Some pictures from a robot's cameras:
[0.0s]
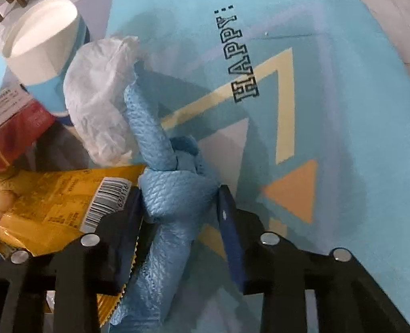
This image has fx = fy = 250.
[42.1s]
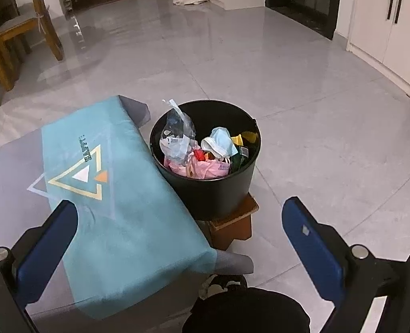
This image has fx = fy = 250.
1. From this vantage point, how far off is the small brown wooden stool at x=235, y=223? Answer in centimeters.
62.9 cm
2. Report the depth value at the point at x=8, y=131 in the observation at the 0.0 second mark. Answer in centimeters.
14.8 cm
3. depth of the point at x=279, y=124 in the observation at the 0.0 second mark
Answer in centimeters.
14.1 cm
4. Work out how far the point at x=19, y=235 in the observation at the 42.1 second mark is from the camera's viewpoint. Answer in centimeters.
38.6 cm
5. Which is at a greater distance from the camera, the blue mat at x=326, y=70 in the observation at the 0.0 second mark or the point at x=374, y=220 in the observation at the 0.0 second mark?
the blue mat at x=326, y=70 in the observation at the 0.0 second mark
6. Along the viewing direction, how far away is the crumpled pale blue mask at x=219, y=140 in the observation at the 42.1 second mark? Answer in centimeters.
51.6 cm
